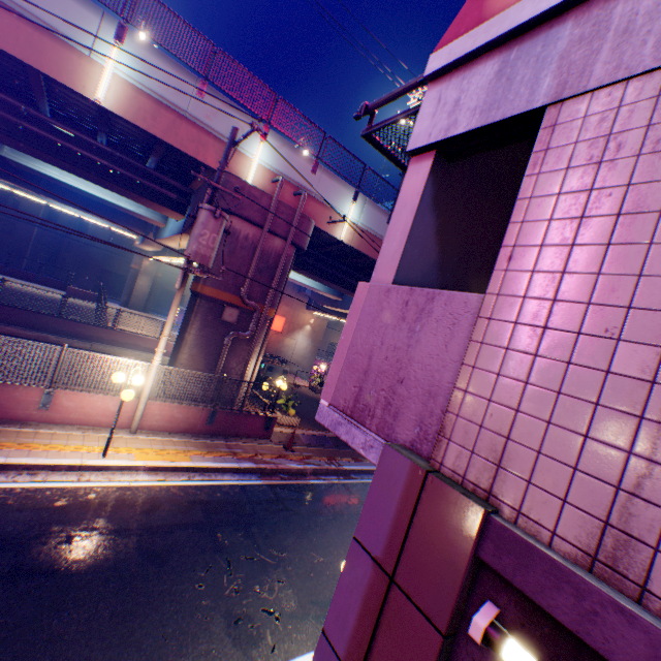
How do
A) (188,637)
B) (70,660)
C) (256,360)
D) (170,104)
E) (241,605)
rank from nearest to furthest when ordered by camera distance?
(70,660) → (188,637) → (241,605) → (170,104) → (256,360)

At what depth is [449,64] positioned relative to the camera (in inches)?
97.0

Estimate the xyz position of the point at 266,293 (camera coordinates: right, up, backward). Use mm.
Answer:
(-2628, 1517, -13672)

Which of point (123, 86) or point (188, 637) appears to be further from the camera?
point (123, 86)

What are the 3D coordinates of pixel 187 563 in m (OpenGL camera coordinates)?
(-2.78, -4.52, -6.41)

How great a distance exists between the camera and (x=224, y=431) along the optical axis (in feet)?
40.0

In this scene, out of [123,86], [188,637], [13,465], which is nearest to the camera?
[188,637]

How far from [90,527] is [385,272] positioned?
7.77 meters

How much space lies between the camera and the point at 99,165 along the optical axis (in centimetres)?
1316

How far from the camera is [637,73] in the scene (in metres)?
1.53

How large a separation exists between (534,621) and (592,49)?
2.72 m

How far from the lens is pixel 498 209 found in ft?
10.3

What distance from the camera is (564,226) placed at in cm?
162

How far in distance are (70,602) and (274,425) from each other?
851cm

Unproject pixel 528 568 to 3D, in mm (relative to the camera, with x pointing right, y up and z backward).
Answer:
(781, -940, -1305)

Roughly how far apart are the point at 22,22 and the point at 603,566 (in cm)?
1533

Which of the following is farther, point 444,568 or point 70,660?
point 70,660

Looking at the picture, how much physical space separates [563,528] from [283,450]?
12395 mm

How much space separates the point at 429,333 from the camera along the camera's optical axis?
2129 mm

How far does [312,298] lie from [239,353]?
18555mm

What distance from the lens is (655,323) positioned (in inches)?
50.3

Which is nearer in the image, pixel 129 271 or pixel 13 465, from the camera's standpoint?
pixel 13 465

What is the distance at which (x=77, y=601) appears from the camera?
5.06m
